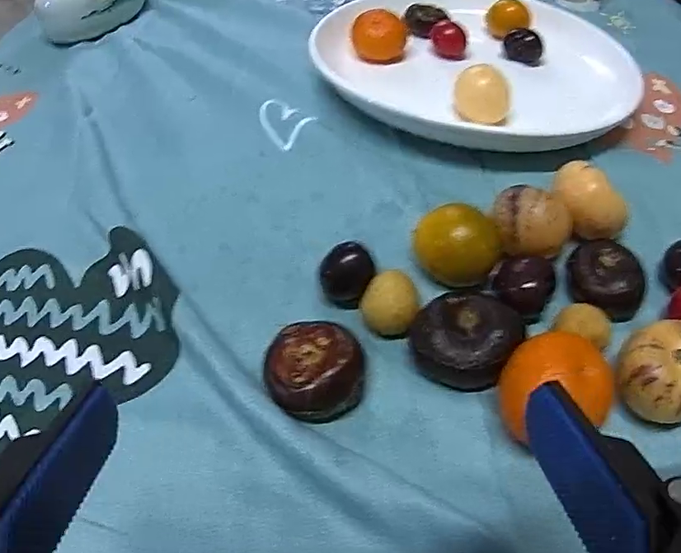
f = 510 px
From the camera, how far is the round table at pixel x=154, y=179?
30.0 centimeters
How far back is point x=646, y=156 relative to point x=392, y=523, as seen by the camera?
12.0 centimeters
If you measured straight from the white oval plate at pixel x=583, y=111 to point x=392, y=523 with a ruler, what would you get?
30.4 centimeters
